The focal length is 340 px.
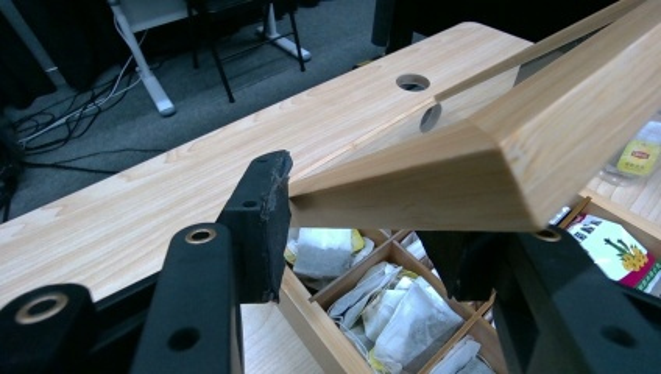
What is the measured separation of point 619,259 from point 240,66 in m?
1.937

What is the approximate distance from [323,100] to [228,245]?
43.0cm

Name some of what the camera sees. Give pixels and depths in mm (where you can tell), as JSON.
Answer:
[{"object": "bags", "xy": [406, 310], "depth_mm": 206}, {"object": "raised lid", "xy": [482, 156]}]

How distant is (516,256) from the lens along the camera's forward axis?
0.235 ft

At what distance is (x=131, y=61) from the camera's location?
180.5cm

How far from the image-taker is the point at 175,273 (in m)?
0.064

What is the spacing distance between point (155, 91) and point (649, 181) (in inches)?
72.41

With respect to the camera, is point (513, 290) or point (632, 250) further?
point (632, 250)

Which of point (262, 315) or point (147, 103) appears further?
point (147, 103)

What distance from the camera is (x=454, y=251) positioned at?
84 millimetres

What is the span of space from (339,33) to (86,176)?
159.4 cm

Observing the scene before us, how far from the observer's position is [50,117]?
1605mm

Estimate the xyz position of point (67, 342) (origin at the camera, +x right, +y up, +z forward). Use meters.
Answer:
(-0.041, -0.024, 0.052)

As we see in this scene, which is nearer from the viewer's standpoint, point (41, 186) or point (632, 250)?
point (632, 250)

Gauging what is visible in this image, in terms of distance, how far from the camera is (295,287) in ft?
0.693

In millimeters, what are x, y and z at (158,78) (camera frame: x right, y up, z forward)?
(-938, 591, 1829)

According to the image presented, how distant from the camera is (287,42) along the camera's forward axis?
6.312ft

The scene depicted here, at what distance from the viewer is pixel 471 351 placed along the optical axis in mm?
196
